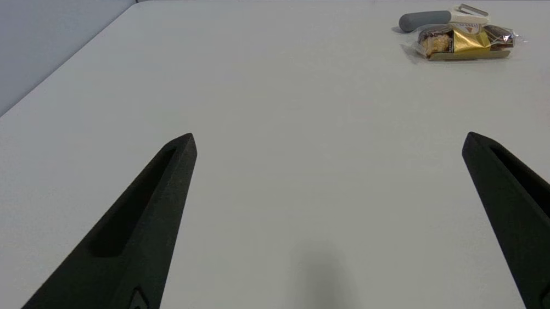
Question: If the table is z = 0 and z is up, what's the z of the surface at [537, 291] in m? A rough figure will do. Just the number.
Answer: 0.11

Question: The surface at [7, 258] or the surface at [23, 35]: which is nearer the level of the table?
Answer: surface at [7, 258]

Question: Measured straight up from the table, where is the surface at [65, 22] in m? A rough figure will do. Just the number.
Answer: 0.04

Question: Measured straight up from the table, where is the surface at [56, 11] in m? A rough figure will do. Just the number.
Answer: 0.05

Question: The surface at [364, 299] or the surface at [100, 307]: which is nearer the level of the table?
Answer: surface at [364, 299]

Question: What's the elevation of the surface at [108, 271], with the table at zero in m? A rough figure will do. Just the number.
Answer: 0.12

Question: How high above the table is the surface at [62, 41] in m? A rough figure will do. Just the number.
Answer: 0.02

